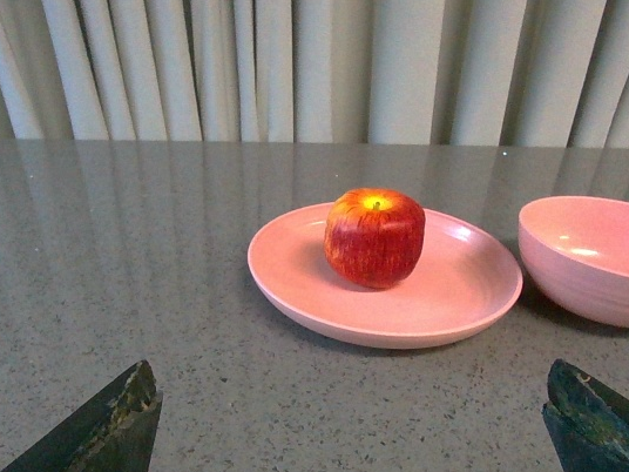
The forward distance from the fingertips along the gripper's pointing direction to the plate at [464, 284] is 22.0 centimetres.
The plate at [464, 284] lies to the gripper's right.
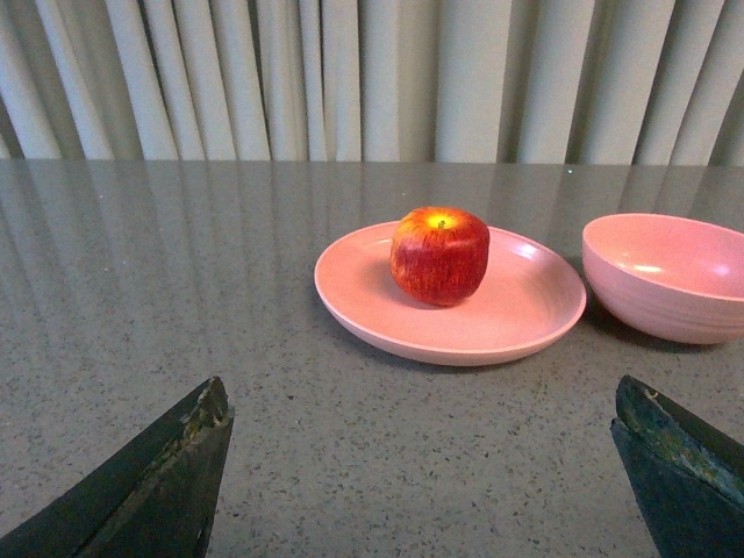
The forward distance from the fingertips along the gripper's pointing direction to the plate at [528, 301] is 22.1 centimetres.
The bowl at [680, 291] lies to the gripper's right.
